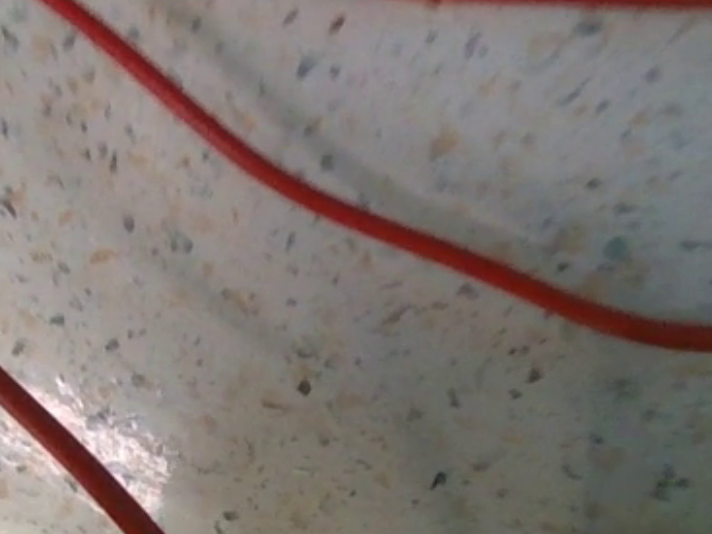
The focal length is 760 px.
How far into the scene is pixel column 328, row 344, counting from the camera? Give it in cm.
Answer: 10.3
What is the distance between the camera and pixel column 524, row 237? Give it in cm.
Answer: 9.8
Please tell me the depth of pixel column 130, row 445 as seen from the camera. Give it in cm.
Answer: 10.9
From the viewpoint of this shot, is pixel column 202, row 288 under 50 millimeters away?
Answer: No
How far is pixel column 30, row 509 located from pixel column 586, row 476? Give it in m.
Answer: 0.082
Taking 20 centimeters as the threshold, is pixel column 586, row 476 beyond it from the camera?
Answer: No
